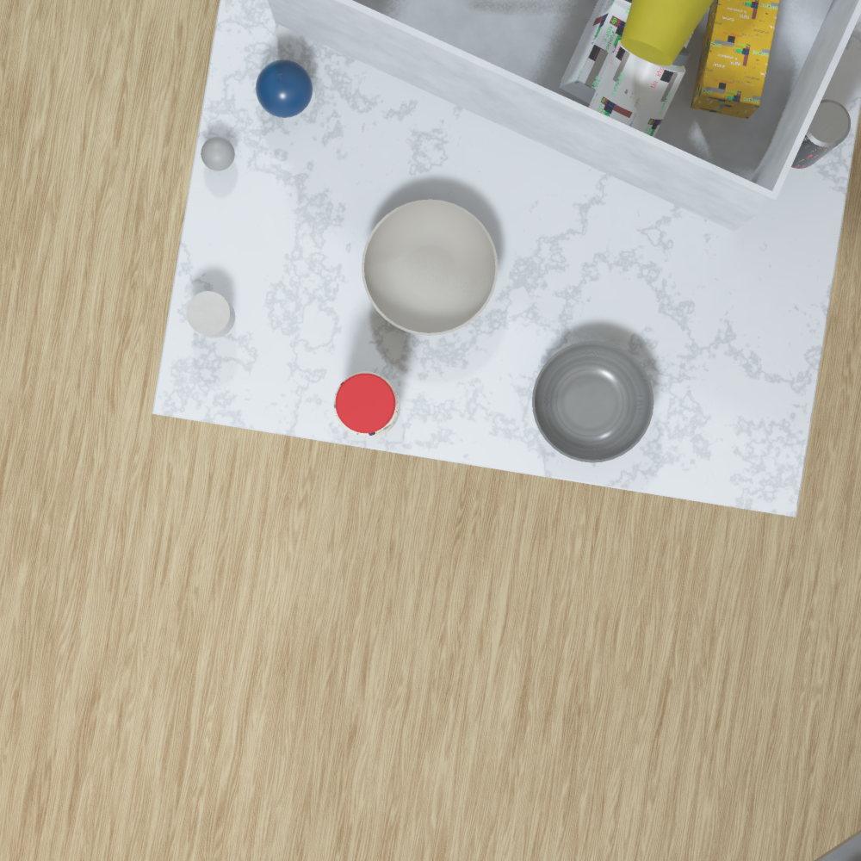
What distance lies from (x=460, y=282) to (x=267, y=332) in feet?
0.776

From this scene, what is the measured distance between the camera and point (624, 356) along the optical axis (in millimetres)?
1784

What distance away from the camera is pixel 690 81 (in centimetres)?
182.0

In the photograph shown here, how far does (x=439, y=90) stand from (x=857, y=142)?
1.219m

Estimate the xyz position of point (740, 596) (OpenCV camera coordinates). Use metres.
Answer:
(0.551, 0.295, 2.726)

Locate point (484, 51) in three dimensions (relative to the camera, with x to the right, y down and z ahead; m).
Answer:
(0.064, -0.451, 1.820)

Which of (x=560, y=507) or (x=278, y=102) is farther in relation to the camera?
(x=560, y=507)

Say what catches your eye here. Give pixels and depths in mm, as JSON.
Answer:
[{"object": "cylinder", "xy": [210, 314], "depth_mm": 1768}, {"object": "bowl", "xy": [592, 401], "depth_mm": 1812}]

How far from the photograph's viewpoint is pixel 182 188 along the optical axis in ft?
8.986

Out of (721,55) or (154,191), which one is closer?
(721,55)

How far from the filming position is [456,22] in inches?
71.69

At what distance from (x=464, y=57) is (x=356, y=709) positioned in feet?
4.717

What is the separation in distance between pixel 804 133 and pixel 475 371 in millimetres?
468

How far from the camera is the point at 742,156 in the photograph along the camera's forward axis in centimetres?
181.8

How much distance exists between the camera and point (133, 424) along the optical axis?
107.53 inches

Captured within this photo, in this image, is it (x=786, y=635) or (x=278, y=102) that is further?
(x=786, y=635)

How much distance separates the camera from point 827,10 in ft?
5.975

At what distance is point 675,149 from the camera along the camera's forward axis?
63.01 inches
